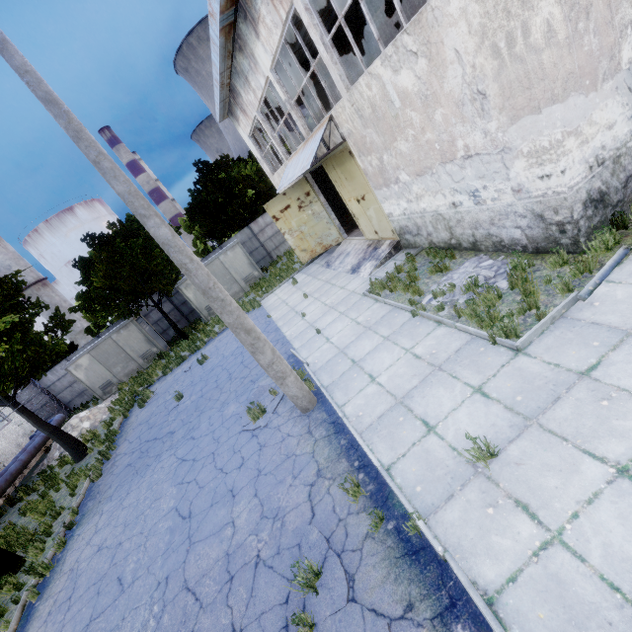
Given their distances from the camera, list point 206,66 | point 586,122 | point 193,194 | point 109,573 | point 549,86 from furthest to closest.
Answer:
1. point 206,66
2. point 193,194
3. point 109,573
4. point 586,122
5. point 549,86

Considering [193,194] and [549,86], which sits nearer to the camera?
[549,86]

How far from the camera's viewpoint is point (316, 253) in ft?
59.2

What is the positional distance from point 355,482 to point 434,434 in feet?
4.86

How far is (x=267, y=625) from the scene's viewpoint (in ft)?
13.8

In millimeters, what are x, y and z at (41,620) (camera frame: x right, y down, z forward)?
(-6070, 6748, 7000)

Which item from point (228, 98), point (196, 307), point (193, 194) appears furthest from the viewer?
point (193, 194)

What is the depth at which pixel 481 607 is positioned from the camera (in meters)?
3.07

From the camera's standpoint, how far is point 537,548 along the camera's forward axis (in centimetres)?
328

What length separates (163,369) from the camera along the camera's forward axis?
18859mm

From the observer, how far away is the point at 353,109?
30.6 feet

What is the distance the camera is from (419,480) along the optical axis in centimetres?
459

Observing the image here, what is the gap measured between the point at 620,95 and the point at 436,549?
807 cm

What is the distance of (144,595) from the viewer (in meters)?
5.85

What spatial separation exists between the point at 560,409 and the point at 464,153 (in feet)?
18.5

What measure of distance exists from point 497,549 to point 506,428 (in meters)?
1.56

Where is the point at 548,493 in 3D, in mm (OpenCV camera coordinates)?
(2648, 2018, 3598)

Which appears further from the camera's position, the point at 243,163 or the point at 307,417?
the point at 243,163

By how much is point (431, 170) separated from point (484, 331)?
4626 mm

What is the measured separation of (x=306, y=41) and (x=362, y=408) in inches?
826

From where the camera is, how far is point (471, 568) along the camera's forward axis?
3.46 m

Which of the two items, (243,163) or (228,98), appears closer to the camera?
(228,98)

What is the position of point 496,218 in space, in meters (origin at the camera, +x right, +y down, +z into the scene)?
(4.30, -2.32, 7.55)
